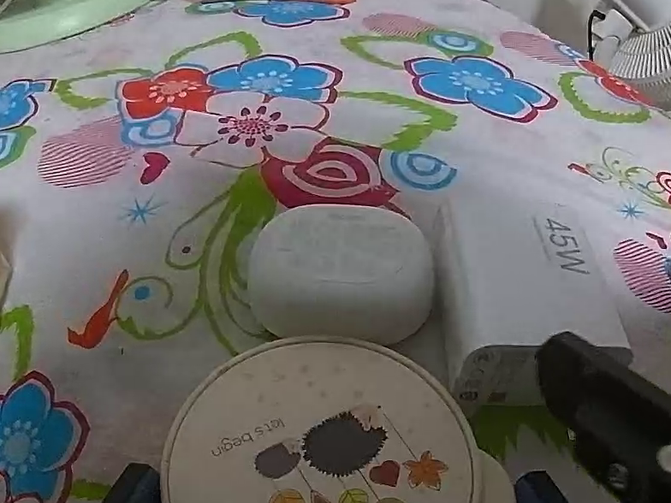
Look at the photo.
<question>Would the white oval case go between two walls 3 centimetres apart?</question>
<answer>No.</answer>
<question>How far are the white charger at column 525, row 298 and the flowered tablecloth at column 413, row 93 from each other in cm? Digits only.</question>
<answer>16.5</answer>
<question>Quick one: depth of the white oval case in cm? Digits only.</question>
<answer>13.6</answer>
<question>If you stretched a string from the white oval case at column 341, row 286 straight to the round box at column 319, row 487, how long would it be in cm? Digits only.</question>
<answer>5.2</answer>
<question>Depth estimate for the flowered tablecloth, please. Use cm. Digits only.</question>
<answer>24.5</answer>
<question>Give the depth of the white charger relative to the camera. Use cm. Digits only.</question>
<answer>12.5</answer>
